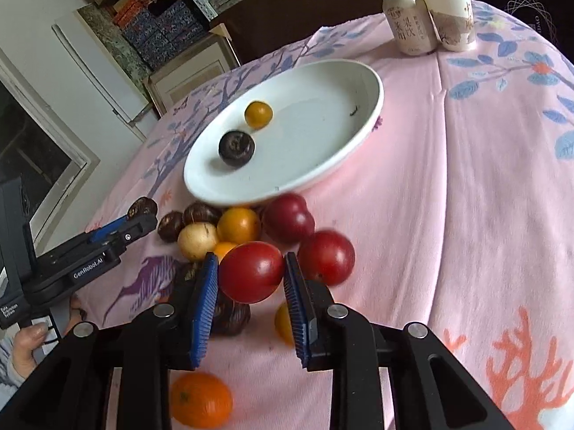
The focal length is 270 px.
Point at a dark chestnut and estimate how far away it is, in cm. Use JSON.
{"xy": [236, 147], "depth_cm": 30.9}
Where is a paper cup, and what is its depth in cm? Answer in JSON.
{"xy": [443, 1], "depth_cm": 19.3}
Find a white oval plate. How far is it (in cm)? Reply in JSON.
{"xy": [316, 127], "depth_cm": 29.1}
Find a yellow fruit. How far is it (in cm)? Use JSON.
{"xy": [283, 323], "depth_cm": 14.4}
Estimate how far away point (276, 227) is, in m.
0.202
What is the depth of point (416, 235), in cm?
15.7
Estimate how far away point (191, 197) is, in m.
0.352
